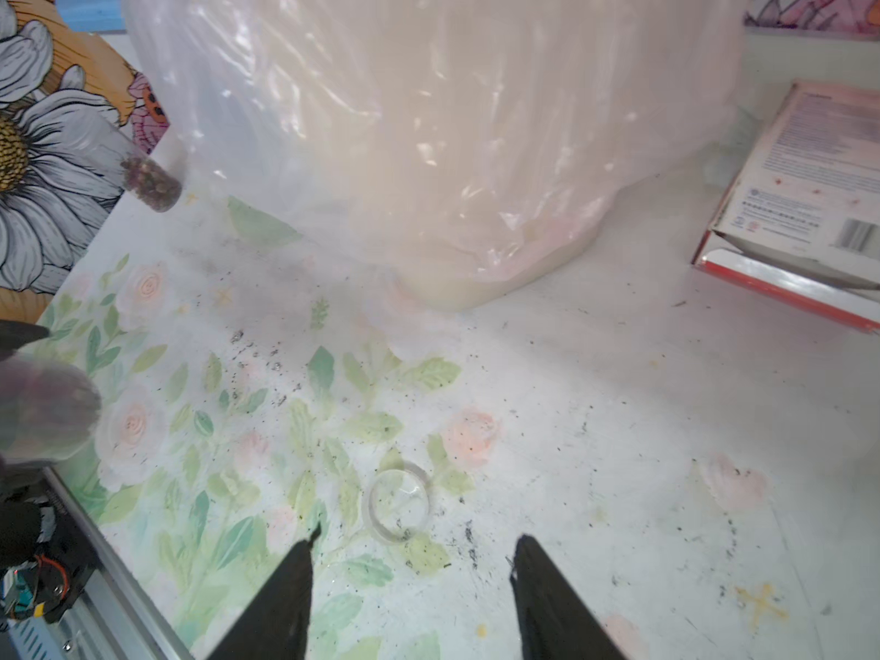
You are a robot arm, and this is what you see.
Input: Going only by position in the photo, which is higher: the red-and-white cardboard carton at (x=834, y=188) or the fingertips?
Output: the red-and-white cardboard carton at (x=834, y=188)
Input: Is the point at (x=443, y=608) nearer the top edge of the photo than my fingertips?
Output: no
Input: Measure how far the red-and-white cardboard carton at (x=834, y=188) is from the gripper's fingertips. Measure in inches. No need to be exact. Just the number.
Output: 14
